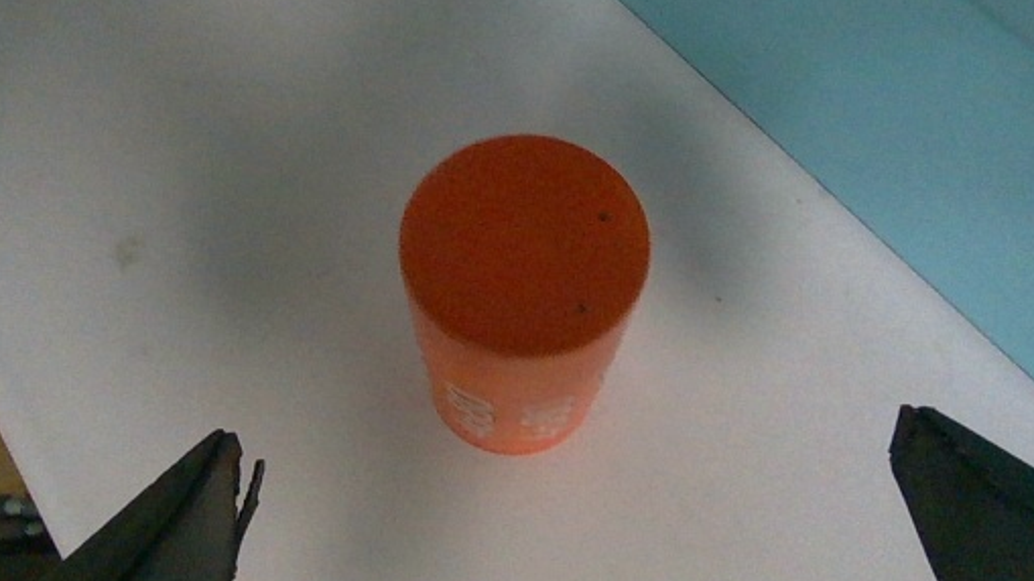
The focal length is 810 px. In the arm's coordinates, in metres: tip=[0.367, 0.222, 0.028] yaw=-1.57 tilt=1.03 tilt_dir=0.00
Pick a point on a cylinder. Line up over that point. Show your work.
Cylinder: at (525, 285)
Spot straight below the gripper: (497, 567)
Error right in the picture ≈ 0.002 m
Error up in the picture ≈ 0.035 m
Picture right, in the arm's axes = (cos(yaw), sin(yaw)) = (cos(-1.57), sin(-1.57)) = (0.001, -1.000)
Picture up, in the arm's axes = (-sin(yaw), cos(yaw)) = (1.000, 0.001)
Move = error right * picture right + error up * picture up = 0.002 * (0.001, -1.000) + 0.035 * (1.000, 0.001) = (0.035, -0.002) m
New position = tip + move = (0.367, 0.222) + (0.035, -0.002) = (0.402, 0.220) m
Distance to move = sqrt(0.035^2 + (-0.002)^2) = 0.035 m
Lined up already (within 0.02 m)? 0.035 >= 0.02, so no
